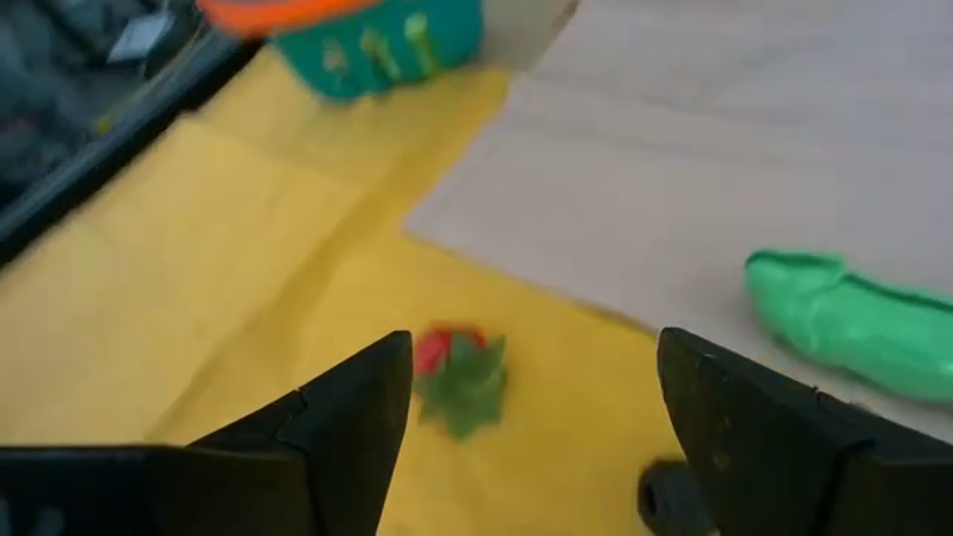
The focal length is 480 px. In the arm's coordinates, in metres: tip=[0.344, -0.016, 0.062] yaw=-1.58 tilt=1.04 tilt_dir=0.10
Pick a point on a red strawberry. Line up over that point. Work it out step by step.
Red strawberry: at (435, 343)
Where the gripper would land: (551, 452)
Offset right in the image ≈ -0.034 m
Offset up in the image ≈ 0.031 m
Image right, in the arm's axes = (cos(yaw), sin(yaw)) = (cos(-1.58), sin(-1.58)) = (-0.009, -1.000)
Image up, in the arm's axes = (-sin(yaw), cos(yaw)) = (1.000, -0.009)
Move = offset right · image right + offset up · image up = -0.034 · (-0.009, -1.000) + 0.031 · (1.000, -0.009) = (0.031, 0.034) m
Target = tip + move = (0.344, -0.016) + (0.031, 0.034) = (0.375, 0.018) m
Length of the move = √(0.031² + 0.034²) = 0.046 m
Lined up before moving (within 0.02 m)? 0.046 ≥ 0.02, so no
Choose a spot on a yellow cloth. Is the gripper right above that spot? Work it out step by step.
Yellow cloth: at (538, 478)
Where the gripper would land: (551, 452)
Offset right in the image ≈ -0.005 m
Offset up in the image ≈ -0.008 m
Image right, in the arm's axes = (cos(yaw), sin(yaw)) = (cos(-1.58), sin(-1.58)) = (-0.009, -1.000)
Image up, in the arm's axes = (-sin(yaw), cos(yaw)) = (1.000, -0.009)
Move = offset right · image right + offset up · image up = -0.005 · (-0.009, -1.000) + (-0.008) · (1.000, -0.009) = (-0.008, 0.005) m
Target = tip + move = (0.344, -0.016) + (-0.008, 0.005) = (0.336, -0.011) m
Length of the move = √((-0.008)² + 0.005²) = 0.009 m
Lined up (within 0.02 m)? 0.009 < 0.02, so yes
